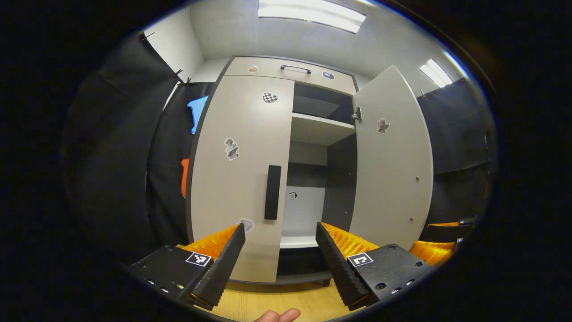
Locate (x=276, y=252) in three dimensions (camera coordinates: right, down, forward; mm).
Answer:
(-23, 271, 314)

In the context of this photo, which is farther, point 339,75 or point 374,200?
point 339,75

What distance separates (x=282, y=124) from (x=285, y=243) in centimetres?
39.1

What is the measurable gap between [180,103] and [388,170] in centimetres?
118.9

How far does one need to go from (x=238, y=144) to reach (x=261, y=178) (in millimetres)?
109

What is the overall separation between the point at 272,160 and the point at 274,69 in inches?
14.41

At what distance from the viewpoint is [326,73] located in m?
0.429

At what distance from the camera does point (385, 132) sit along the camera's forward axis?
0.290 meters

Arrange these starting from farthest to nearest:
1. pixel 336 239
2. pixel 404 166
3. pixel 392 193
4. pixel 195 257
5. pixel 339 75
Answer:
pixel 339 75, pixel 392 193, pixel 404 166, pixel 336 239, pixel 195 257

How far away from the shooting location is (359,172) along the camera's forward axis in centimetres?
40.3

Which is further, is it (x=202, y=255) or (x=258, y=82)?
(x=258, y=82)

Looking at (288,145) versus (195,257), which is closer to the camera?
(195,257)

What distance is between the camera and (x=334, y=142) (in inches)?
23.71

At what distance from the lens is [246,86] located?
1.189ft

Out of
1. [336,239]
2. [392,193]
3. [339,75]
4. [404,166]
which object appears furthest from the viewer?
[339,75]

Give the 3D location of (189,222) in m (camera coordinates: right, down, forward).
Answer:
(-0.248, 0.172, 0.281)

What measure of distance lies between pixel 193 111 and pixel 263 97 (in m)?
0.694

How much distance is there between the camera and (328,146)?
26.20 inches

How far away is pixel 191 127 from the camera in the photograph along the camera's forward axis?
28.98 inches

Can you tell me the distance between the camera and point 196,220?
0.943 feet

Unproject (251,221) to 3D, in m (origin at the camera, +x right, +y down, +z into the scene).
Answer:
(-0.082, 0.159, 0.316)

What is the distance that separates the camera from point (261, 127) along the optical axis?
1.149 ft

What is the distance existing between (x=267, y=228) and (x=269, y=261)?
0.405 ft
